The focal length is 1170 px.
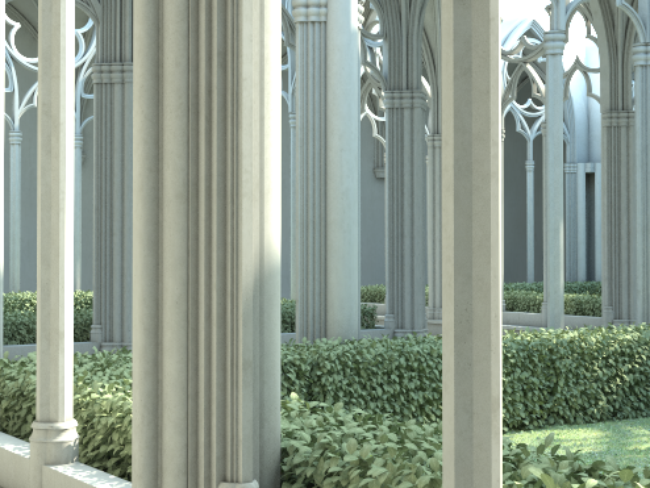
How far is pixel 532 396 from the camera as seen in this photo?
35.9 ft

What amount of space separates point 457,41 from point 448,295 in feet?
2.46

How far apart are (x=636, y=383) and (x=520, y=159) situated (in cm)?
2463

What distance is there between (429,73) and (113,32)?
10.2 metres

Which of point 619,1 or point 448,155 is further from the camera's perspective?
point 619,1

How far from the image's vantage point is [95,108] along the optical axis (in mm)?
14465

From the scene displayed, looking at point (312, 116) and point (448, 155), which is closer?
point (448, 155)

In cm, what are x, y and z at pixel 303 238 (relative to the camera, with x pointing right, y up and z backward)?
(-20, 5, -1066)

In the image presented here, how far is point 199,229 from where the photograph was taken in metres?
4.67

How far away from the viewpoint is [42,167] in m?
6.19

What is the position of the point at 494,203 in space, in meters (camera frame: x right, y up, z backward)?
(0.49, 0.12, -3.44)

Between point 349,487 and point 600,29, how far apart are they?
16.5 m

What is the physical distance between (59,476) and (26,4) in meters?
22.1

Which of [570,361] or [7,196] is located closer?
[570,361]

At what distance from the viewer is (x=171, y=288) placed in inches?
183

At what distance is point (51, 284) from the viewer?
20.3 feet

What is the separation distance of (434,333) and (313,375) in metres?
13.9

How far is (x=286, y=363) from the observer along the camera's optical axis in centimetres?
937

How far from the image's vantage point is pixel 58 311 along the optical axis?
6169 millimetres

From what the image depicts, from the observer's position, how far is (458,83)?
136 inches

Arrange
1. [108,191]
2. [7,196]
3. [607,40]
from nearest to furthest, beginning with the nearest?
[108,191] < [607,40] < [7,196]

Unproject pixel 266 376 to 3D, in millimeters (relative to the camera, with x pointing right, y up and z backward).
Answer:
(-246, -556, -4892)

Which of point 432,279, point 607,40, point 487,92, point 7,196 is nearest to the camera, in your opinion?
point 487,92
